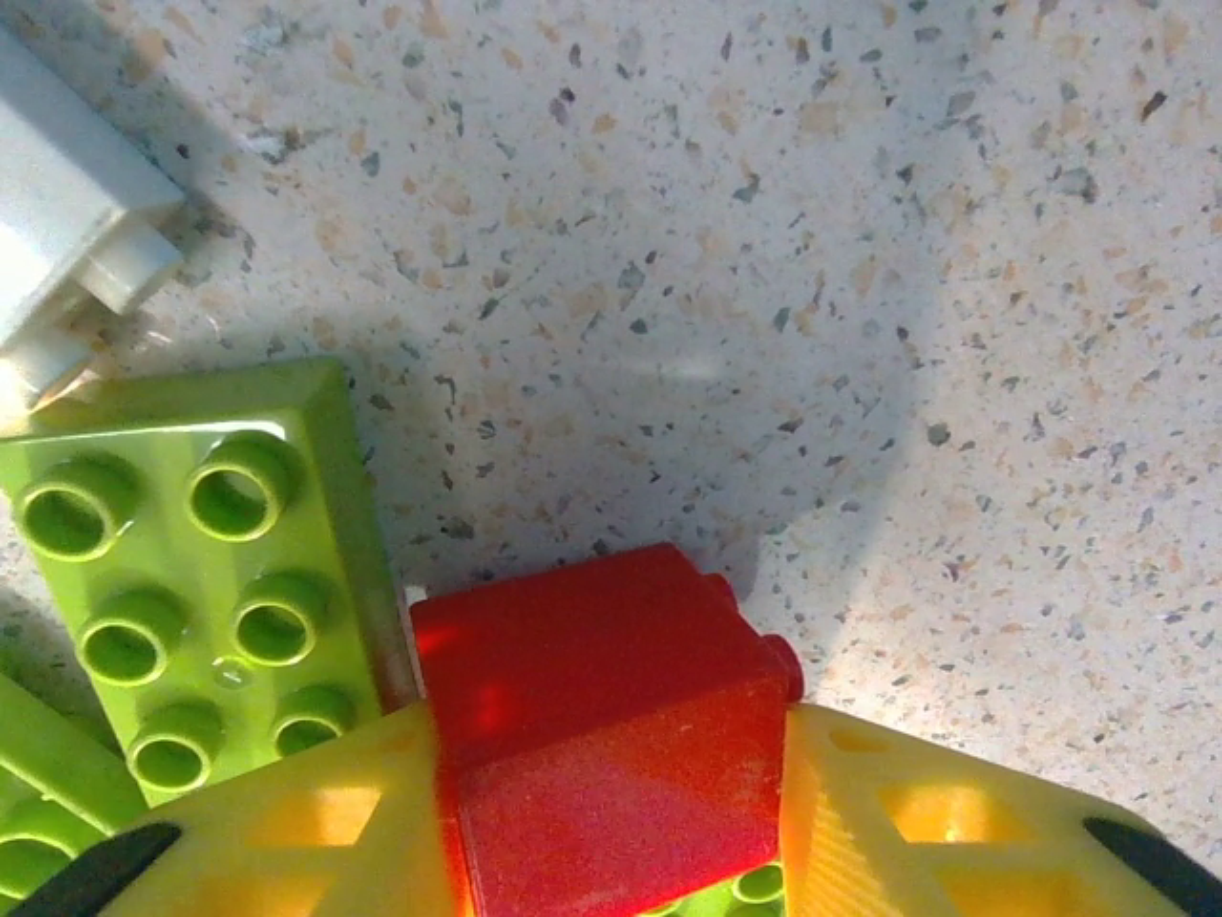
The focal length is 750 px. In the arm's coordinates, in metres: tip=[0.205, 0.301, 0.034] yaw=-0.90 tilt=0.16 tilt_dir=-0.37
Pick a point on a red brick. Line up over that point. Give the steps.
Red brick: pixel (604, 738)
Spot straight below the gripper: (624, 743)
Gap right in the image ≈ -0.003 m
Gap up in the image ≈ 0.012 m
Image right, in the arm's axes = (cos(yaw), sin(yaw)) = (cos(-0.90), sin(-0.90)) = (0.622, -0.783)
Image up, in the arm's axes = (-sin(yaw), cos(yaw)) = (0.783, 0.622)
Move = gap right · image right + gap up · image up = -0.003 · (0.622, -0.783) + 0.012 · (0.783, 0.622) = (0.008, 0.010) m
Target = tip + move = (0.205, 0.301) + (0.008, 0.010) = (0.213, 0.311) m
Distance to move = √(0.008² + 0.010²) = 0.013 m
Lined up before the move (within 0.02 m)? 0.013 < 0.02, so yes
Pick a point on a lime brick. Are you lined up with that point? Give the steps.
Lime brick: pixel (189, 574)
Spot straight below the gripper: (624, 743)
Gap right in the image ≈ -0.047 m
Gap up in the image ≈ 0.026 m
Image right, in the arm's axes = (cos(yaw), sin(yaw)) = (cos(-0.90), sin(-0.90)) = (0.622, -0.783)
Image up, in the arm's axes = (-sin(yaw), cos(yaw)) = (0.783, 0.622)
Move = gap right · image right + gap up · image up = -0.047 · (0.622, -0.783) + 0.026 · (0.783, 0.622) = (-0.009, 0.053) m
Target = tip + move = (0.205, 0.301) + (-0.009, 0.053) = (0.196, 0.354) m
Distance to move = √((-0.009)² + 0.053²) = 0.054 m
Lined up (within 0.02 m)? 0.054 ≥ 0.02, so no
